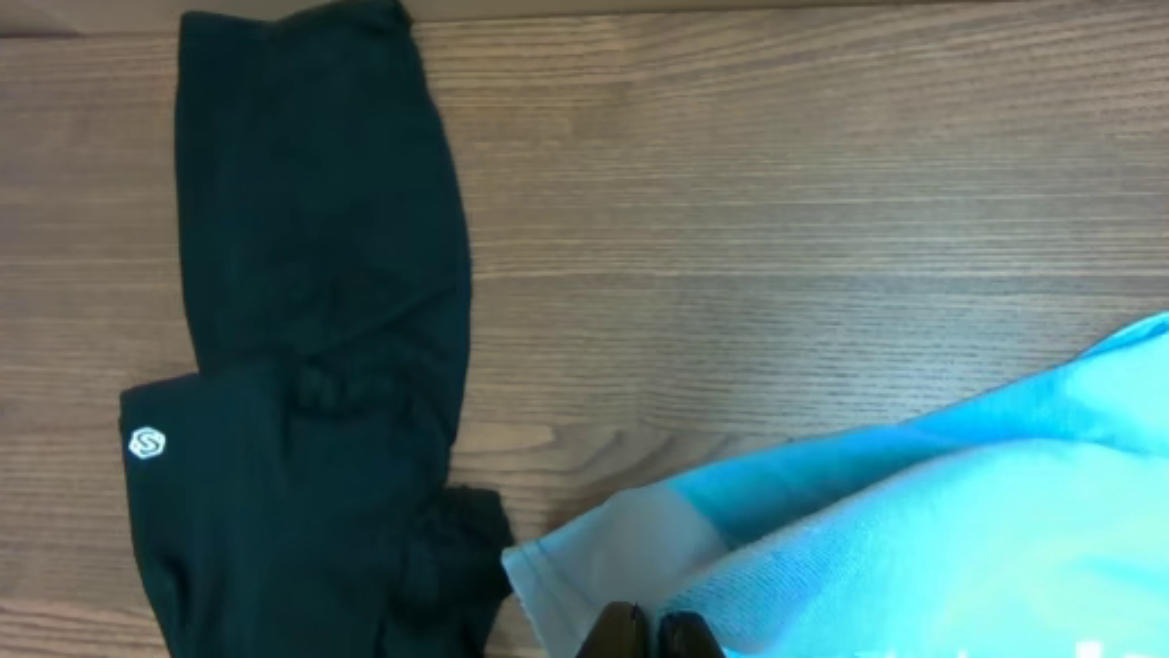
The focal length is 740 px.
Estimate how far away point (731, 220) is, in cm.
42.5
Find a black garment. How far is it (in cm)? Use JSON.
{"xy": [326, 586], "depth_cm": 39.3}
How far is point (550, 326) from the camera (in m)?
0.430
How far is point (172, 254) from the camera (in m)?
0.467
